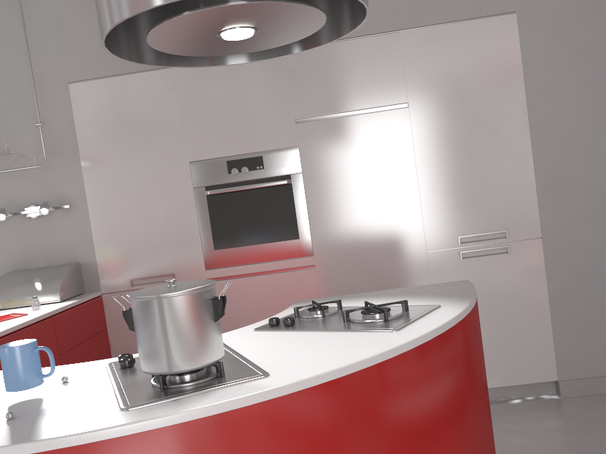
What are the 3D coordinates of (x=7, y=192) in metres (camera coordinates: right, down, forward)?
(-1.64, -0.19, 3.52)

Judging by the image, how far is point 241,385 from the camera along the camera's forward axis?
126 centimetres

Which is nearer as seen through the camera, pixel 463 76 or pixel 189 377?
pixel 189 377

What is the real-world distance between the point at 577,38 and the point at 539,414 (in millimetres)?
1920

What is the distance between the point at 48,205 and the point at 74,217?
0.52ft

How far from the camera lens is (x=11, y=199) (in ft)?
11.5

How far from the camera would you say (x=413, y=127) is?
3.35m

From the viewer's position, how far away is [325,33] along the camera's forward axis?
5.83 ft

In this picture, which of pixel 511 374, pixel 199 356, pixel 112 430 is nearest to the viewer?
pixel 112 430

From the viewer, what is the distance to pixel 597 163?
330 cm

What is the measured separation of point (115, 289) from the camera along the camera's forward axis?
350 centimetres

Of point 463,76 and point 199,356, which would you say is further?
point 463,76

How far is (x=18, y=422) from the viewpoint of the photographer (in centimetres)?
121

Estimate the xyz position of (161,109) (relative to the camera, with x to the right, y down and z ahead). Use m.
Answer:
(-0.77, -0.64, 3.43)

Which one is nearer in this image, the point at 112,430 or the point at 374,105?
the point at 112,430

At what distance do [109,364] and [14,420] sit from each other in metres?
0.37

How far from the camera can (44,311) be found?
2.93 metres

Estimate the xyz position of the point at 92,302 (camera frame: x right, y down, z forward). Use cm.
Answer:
(-112, 41, 337)

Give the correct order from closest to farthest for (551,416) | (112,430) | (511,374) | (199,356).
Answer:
(112,430)
(199,356)
(551,416)
(511,374)

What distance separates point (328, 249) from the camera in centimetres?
342

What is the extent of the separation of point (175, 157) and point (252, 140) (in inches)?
17.0

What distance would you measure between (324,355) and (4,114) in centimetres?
283

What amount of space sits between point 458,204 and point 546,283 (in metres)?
0.62
